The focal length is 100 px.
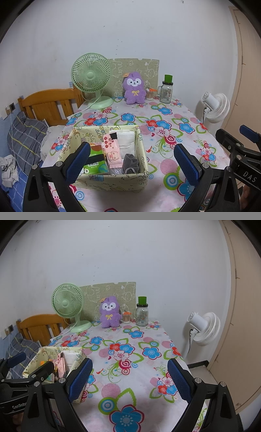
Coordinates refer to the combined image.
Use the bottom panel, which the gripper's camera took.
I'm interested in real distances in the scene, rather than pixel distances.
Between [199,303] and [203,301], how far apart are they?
56mm

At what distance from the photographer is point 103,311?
634 millimetres

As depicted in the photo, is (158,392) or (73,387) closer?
(73,387)

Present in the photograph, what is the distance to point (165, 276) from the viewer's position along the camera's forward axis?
63.0 cm

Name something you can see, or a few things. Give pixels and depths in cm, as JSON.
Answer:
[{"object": "white floor fan", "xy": [202, 328], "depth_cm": 61.7}]

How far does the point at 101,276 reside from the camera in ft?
2.044

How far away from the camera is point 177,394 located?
0.229 metres

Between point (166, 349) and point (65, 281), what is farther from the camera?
point (65, 281)

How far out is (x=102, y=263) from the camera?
0.577 m

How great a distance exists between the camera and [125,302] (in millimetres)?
722

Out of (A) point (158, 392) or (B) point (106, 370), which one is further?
(B) point (106, 370)

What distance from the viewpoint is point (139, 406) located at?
21.3 centimetres

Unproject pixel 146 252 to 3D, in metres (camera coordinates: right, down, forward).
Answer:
(0.123, -0.570, 0.544)

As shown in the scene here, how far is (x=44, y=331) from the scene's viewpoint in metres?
0.752

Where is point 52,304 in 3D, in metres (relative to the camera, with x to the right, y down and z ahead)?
(-0.476, -0.169, 0.468)

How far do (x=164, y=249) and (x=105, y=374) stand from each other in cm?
85.9

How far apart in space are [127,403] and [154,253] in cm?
85.0

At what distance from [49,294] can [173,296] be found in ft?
3.456
